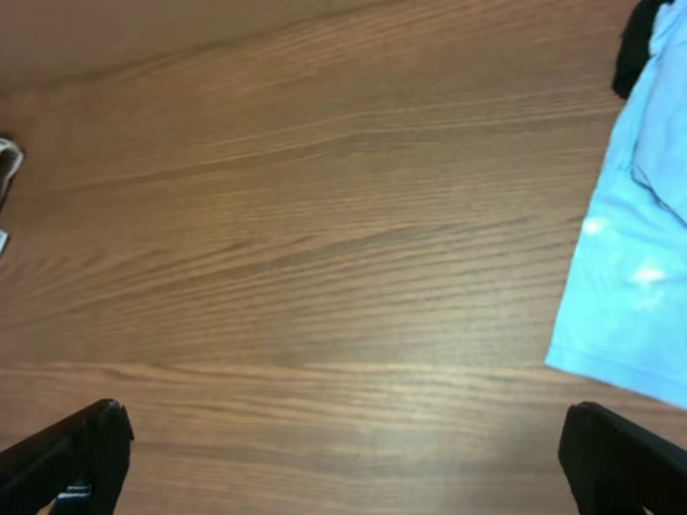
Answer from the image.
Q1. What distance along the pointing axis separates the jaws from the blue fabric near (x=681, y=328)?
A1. Roughly 0.210 metres ahead of the tips.

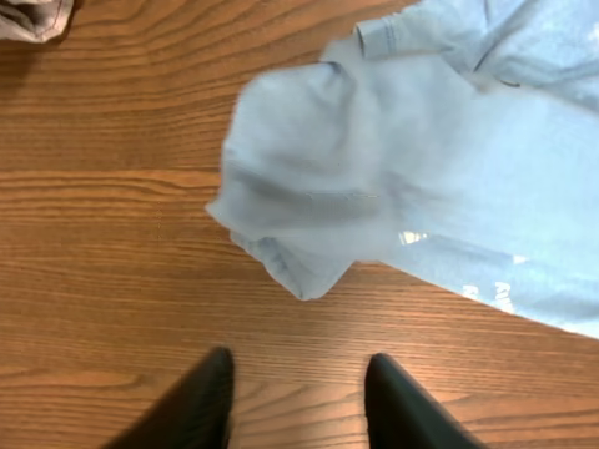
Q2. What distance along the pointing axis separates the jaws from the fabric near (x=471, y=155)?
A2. Roughly 0.177 metres ahead of the tips.

